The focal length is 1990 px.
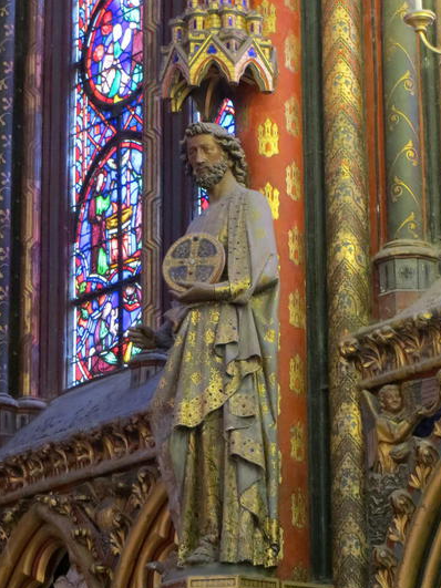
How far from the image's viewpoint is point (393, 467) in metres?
8.48

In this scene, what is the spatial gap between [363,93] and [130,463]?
8.53 feet

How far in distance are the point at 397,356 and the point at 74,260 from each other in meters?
4.76

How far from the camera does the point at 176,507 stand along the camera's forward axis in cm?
841

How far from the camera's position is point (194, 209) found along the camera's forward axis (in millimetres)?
11670

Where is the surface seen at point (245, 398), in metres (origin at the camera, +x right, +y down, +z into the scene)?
(0.10, 0.44, 8.32)

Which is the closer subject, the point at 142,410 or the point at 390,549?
the point at 390,549

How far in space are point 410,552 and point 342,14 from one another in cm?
263

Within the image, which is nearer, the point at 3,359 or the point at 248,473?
the point at 248,473

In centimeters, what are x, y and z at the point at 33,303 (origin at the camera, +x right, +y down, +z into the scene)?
(-120, 6, 1281)

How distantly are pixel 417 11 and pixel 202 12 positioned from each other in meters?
2.75

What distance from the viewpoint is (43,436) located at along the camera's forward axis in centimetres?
1177

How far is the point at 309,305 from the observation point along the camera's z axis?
9.02 meters

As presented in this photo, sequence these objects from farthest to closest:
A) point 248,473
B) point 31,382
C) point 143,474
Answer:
point 31,382 > point 143,474 > point 248,473

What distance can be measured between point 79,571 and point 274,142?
122 inches

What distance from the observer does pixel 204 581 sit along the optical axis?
26.6 ft

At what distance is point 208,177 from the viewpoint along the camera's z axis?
8.83 meters

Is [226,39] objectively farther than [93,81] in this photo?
No

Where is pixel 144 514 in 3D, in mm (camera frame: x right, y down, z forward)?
(-399, 1159, 10440)

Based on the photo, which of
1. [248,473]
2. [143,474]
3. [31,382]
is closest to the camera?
[248,473]

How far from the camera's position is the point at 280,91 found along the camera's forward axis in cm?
929

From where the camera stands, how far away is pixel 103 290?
497 inches

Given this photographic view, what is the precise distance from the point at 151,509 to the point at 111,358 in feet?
6.86
